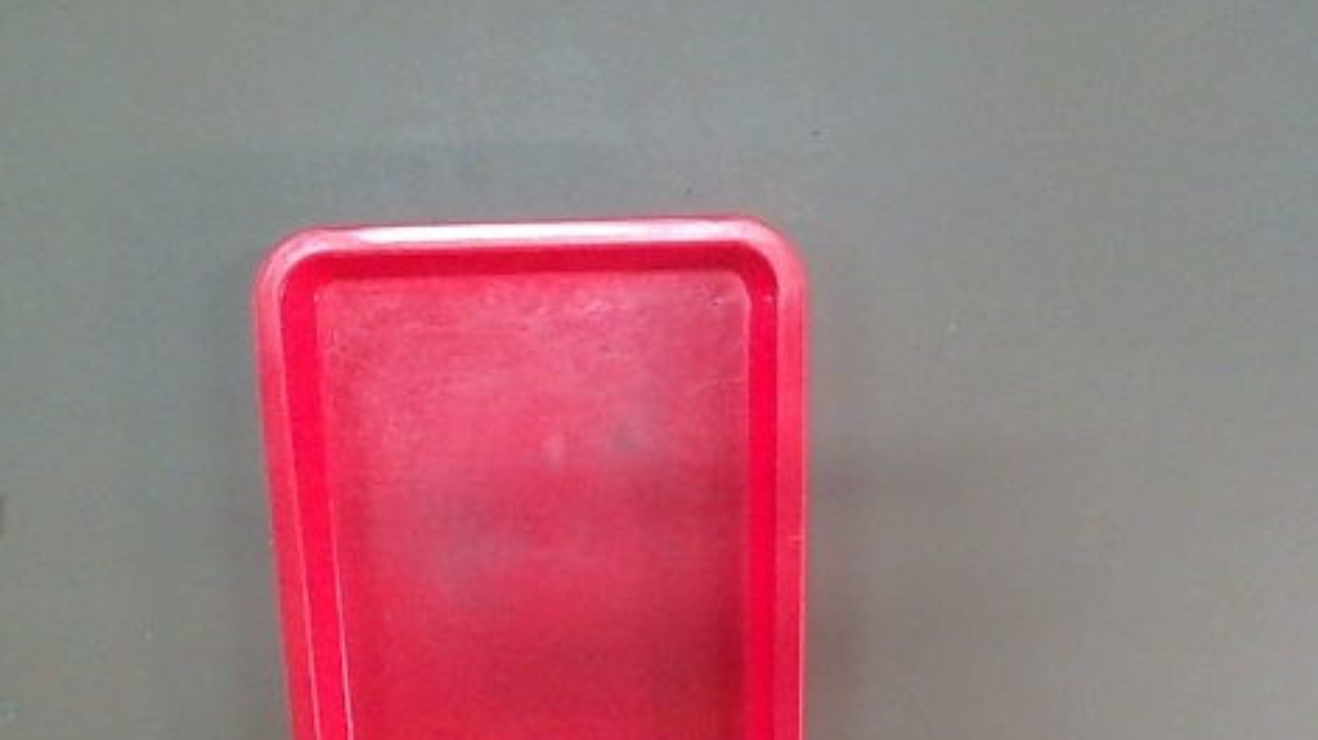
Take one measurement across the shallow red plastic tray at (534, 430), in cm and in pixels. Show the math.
Actual span ≈ 26.3 cm
Edges: (276, 551), (800, 536)
Span in the image = √((800 − 276)² + (551 − 536)²) = 524 px
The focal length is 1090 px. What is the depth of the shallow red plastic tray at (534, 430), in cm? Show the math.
Distance = focal length × actual span / span in the image = 1090 × 26.3 / 524 = 54.7 cm
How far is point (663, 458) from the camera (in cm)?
56.1
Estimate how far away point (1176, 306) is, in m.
0.548
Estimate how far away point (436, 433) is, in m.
0.557
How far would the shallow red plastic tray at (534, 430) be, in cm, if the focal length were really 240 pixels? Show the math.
Distance = focal length × actual span / span in the image = 240 × 26.3 / 524 = 12.0 cm
